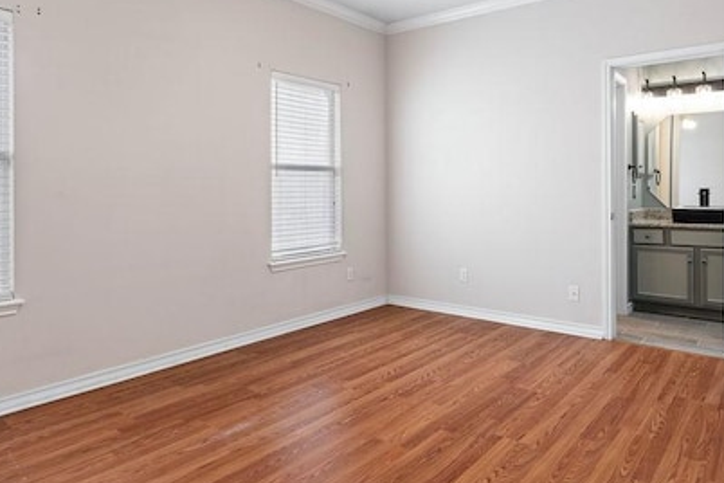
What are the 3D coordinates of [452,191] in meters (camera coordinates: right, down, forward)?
(0.85, -0.47, 4.94)

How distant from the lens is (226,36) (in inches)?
150

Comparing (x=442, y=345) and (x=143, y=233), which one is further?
(x=442, y=345)

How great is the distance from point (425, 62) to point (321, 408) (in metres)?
3.38

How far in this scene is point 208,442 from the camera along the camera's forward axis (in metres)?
2.65

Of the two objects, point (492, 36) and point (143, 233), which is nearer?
point (143, 233)

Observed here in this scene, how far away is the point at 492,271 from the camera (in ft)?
15.6

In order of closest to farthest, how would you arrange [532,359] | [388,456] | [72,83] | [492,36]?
[388,456] < [72,83] < [532,359] < [492,36]

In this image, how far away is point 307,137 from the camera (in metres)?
4.56

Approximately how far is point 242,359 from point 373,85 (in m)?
2.85

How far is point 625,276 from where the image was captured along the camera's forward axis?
490 cm

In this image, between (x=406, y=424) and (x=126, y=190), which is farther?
(x=126, y=190)

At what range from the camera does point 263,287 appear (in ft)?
14.0

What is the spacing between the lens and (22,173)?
9.44 feet

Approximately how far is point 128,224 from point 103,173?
345mm

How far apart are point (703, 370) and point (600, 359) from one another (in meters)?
0.61

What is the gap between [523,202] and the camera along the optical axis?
452 cm

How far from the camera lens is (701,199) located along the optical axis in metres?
5.56

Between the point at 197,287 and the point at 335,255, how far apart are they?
141 cm

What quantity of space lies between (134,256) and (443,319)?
2.66 m

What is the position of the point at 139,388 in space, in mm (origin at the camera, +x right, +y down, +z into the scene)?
(-1315, 855, 3329)

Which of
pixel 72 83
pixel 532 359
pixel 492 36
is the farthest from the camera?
pixel 492 36

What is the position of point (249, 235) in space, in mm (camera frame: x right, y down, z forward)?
(-850, -61, 4112)
